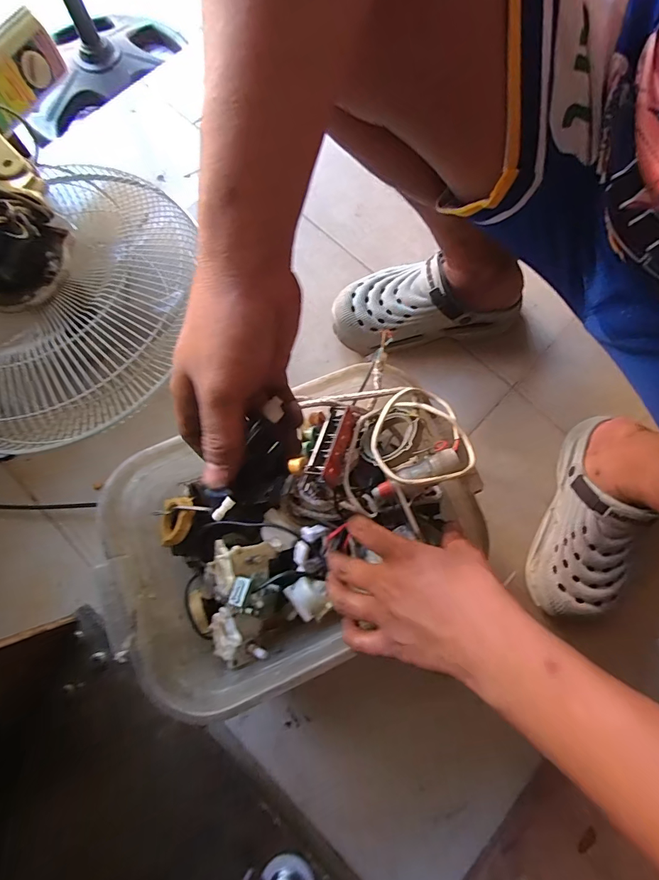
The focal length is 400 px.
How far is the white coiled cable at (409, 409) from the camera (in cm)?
38.3
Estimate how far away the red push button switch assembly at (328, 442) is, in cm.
38.2
